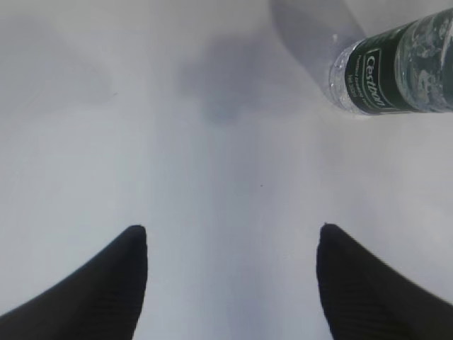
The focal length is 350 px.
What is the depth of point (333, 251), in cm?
10.4
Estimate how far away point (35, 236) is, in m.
0.247
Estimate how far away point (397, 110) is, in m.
0.238
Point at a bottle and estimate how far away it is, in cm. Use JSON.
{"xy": [397, 71], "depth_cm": 21.5}
